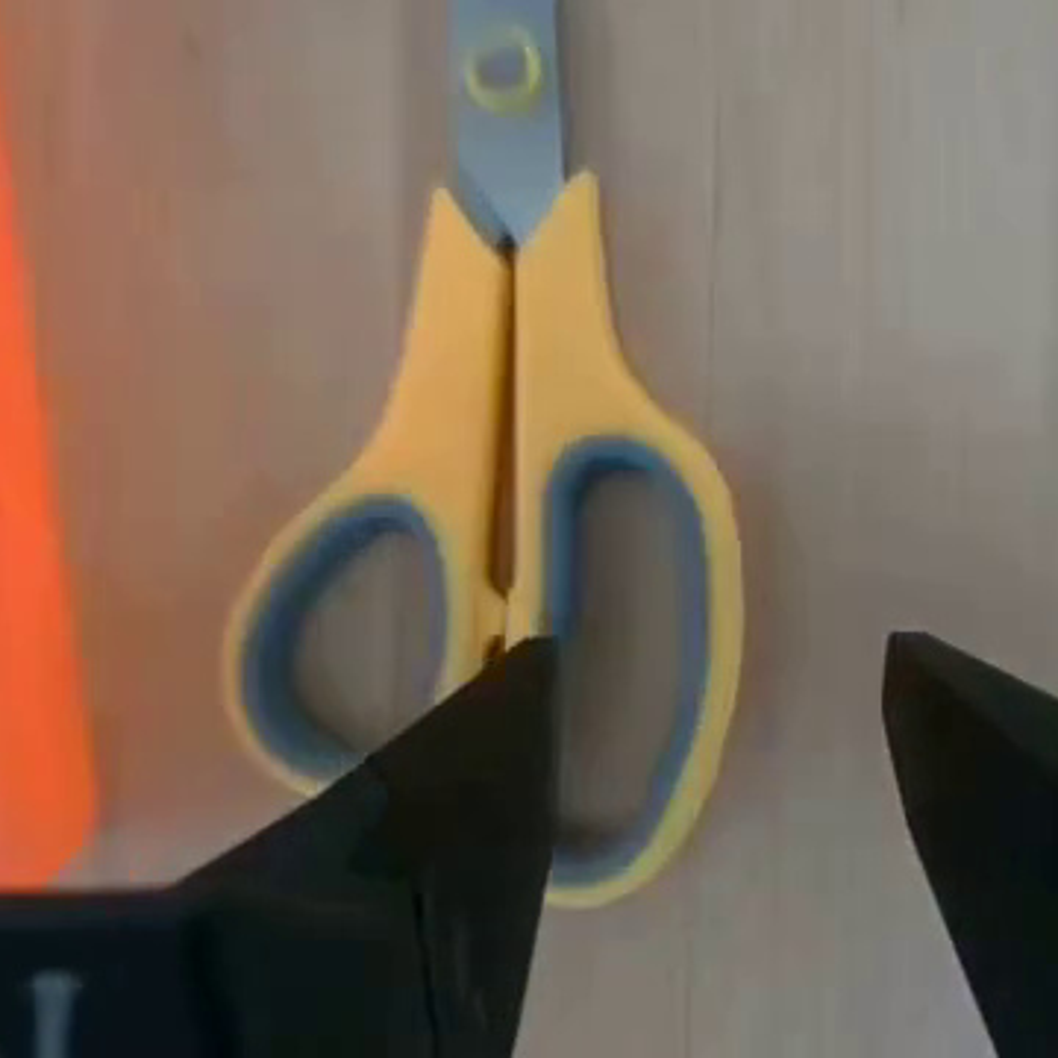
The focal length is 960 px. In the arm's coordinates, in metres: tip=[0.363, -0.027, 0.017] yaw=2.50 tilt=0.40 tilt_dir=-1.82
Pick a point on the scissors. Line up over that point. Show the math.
Scissors: at (512, 318)
Spot straight below the gripper: (741, 667)
Error right in the picture ≈ -0.033 m
Error up in the picture ≈ 0.049 m
Picture right, in the arm's axes = (cos(yaw), sin(yaw)) = (cos(2.50), sin(2.50)) = (-0.801, 0.598)
Picture up, in the arm's axes = (-sin(yaw), cos(yaw)) = (-0.598, -0.801)
Move = error right · picture right + error up · picture up = -0.033 · (-0.801, 0.598) + 0.049 · (-0.598, -0.801) = (-0.003, -0.059) m
Goal = tip + move = (0.363, -0.027) + (-0.003, -0.059) = (0.360, -0.086) m
Length of the move = √((-0.003)² + (-0.059)²) = 0.059 m
Already lined up (within 0.02 m)? 0.059 ≥ 0.02, so no
